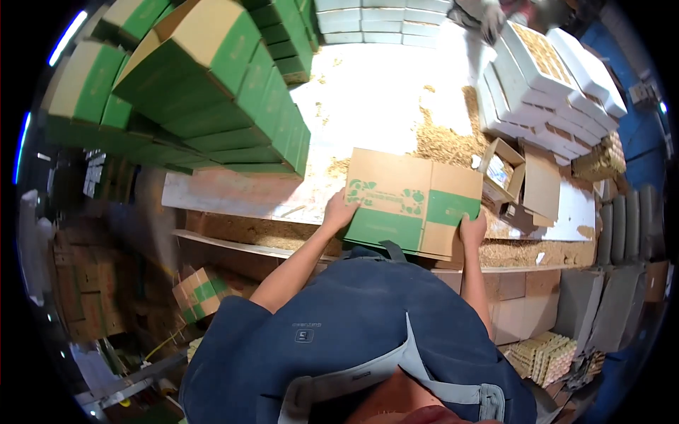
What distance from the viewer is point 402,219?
90.1 centimetres

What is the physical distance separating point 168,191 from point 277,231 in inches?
24.70

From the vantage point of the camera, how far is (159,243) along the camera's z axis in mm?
1507

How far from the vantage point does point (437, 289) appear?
27.0 cm

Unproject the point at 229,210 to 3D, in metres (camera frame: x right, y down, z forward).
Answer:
(-0.477, 0.003, 0.775)

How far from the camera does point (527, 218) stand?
1.979 feet

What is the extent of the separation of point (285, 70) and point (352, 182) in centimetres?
53.8

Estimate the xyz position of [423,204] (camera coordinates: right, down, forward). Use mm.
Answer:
(218, -13, 610)

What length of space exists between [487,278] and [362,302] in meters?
1.347

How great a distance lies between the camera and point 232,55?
0.269 meters

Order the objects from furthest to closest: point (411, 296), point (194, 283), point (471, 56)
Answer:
point (194, 283) > point (471, 56) > point (411, 296)

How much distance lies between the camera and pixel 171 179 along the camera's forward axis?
80.1cm

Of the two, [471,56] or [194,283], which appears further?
[194,283]

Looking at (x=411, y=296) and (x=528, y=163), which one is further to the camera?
(x=528, y=163)

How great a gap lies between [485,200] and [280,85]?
786 mm

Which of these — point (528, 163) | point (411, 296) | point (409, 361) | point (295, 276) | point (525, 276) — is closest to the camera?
point (409, 361)

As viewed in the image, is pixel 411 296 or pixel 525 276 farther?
pixel 525 276

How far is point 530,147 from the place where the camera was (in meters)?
0.592

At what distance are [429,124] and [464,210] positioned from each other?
1.163 feet

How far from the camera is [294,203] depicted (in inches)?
29.44

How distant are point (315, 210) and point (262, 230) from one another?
323 mm

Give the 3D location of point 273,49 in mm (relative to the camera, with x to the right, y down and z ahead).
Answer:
(-257, -541, 554)

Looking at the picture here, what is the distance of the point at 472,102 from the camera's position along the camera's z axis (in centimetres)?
70.6
